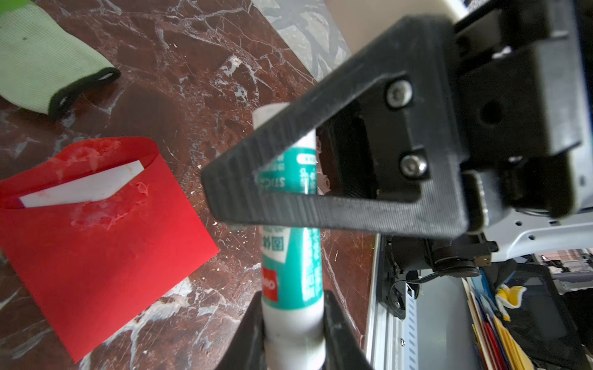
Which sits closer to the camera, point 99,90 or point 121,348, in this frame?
point 121,348
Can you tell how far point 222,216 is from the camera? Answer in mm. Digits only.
58
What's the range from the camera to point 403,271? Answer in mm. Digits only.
380
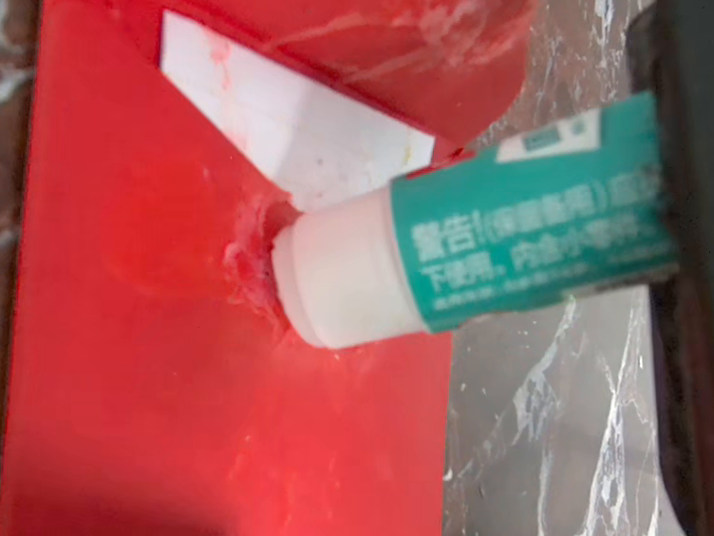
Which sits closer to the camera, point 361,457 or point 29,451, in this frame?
point 29,451
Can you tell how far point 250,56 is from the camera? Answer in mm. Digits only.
99
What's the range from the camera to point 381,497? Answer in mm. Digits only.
134
